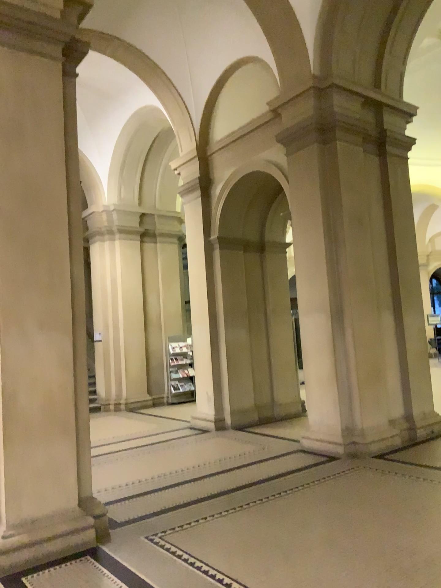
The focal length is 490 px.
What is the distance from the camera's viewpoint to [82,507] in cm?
385

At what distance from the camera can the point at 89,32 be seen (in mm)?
4371

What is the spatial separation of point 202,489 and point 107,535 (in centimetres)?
119

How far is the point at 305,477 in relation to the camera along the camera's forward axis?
16.3 ft

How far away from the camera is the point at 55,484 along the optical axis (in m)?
3.73

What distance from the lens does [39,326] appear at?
3.76 m

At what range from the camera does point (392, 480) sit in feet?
15.7

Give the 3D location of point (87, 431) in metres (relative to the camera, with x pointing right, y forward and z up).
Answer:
(-1.11, 4.12, -1.21)

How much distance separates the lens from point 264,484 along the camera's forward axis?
4.84 meters

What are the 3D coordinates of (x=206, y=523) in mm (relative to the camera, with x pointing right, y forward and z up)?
(-103, 3938, -1902)

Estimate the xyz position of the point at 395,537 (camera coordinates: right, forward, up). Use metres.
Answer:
(1.25, 3.49, -1.78)

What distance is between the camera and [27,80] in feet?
12.9

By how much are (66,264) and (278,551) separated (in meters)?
2.65

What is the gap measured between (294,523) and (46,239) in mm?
2967

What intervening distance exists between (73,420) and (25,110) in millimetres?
2512

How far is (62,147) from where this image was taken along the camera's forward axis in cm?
403
